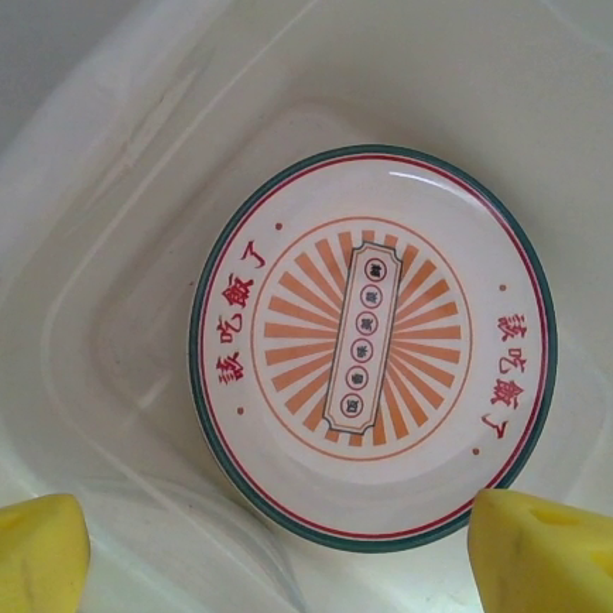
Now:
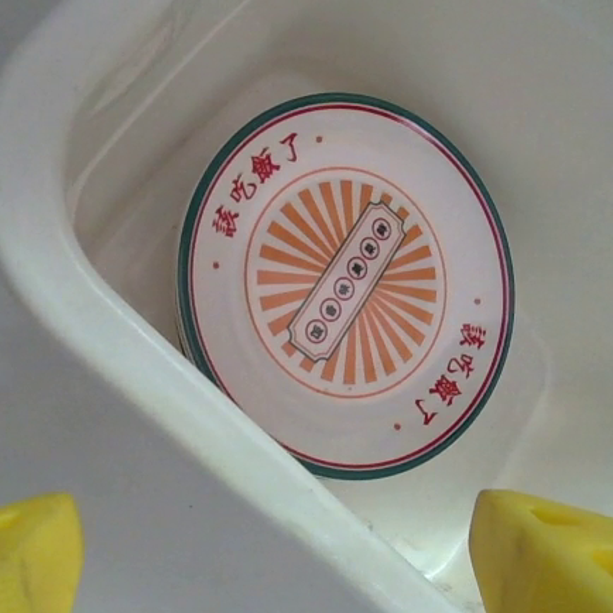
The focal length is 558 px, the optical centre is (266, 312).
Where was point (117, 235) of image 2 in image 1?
[133, 297]
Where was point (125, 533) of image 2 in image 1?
[152, 598]
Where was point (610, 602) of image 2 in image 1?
on the gripper
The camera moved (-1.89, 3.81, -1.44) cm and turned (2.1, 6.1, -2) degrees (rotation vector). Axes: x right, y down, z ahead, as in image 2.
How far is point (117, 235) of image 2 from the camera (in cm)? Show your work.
Same point in image 1: (133, 297)
Lens distortion: small
Without the rotation = (133, 297) rotated by (-2.1, -6.1, 2) degrees = (69, 311)
Shift in y = 311 − 235 = 76 px
Pixels from centre = 311 − 312 = -1 px
Depth = (focal length × move down − pixels from centre × move ahead) / shift = (558 × 3.81 − (-1) × (-1.44)) / 76 = (2125.98 − 1.44) / 76 = 2124.54 / 76 = 28.0 cm
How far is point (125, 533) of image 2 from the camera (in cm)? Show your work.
Same point in image 1: (152, 598)
Lens distortion: small
Without the rotation = (152, 598) rotated by (-2.1, -6.1, 2) degrees = (75, 628)
Shift in y = 628 − 533 = 95 px
Pixels from centre = 628 − 312 = 316 px
Depth = (focal length × move down − pixels from centre × move ahead) / shift = (558 × 3.81 − 316 × (-1.44)) / 95 = (2125.98 − (-455.04)) / 95 = 2581.02 / 95 = 27.2 cm
